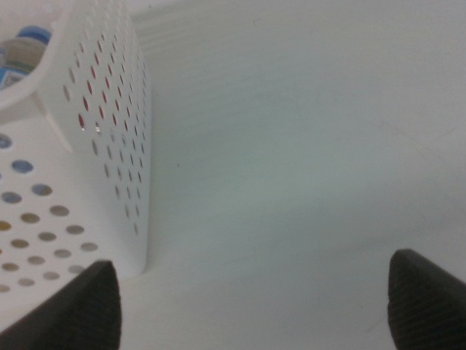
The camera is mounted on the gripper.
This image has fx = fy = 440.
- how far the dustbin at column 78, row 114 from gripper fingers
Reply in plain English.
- The dustbin at column 78, row 114 sits 13.9 cm from the gripper's fingertips.
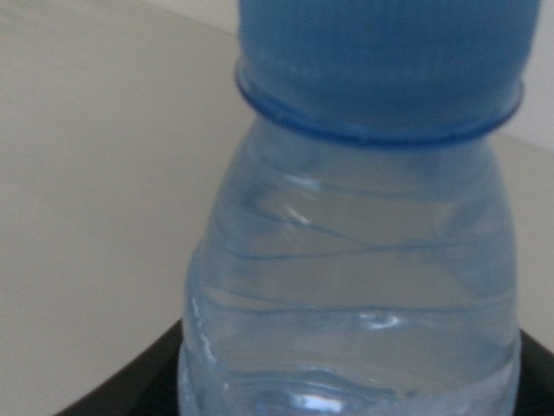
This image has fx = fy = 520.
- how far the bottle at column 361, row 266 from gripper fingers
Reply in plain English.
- The bottle at column 361, row 266 sits 17.8 cm from the gripper's fingertips.
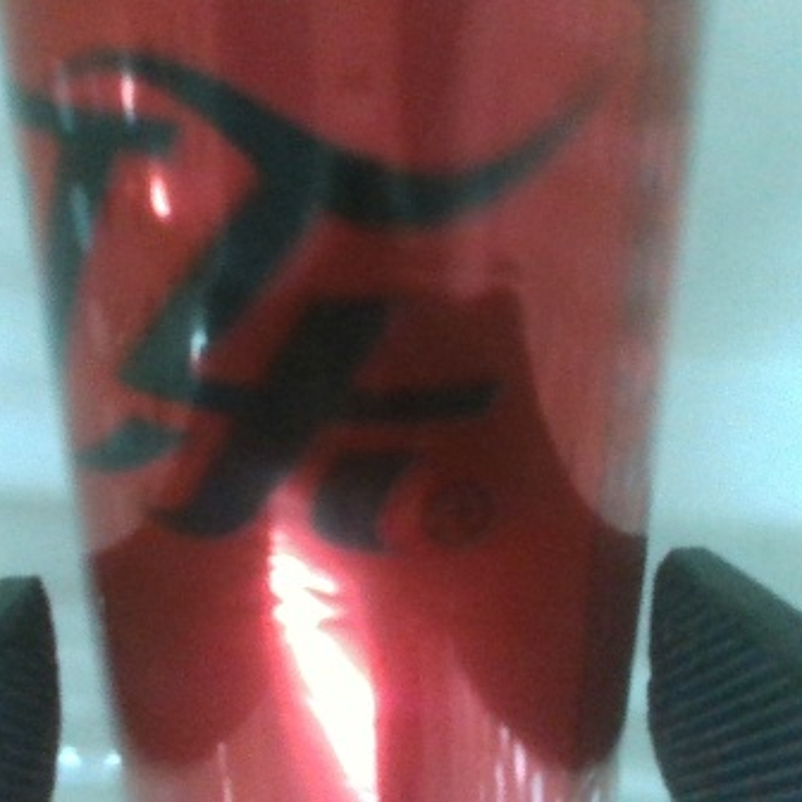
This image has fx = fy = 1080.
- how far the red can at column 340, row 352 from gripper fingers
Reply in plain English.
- The red can at column 340, row 352 sits 3.4 cm from the gripper's fingertips.
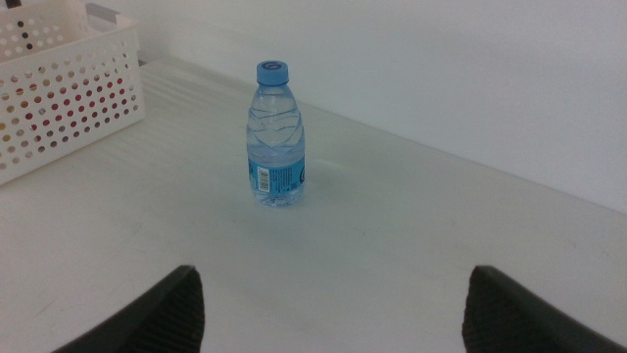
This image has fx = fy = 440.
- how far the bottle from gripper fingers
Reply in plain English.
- The bottle sits 35.1 cm from the gripper's fingertips.
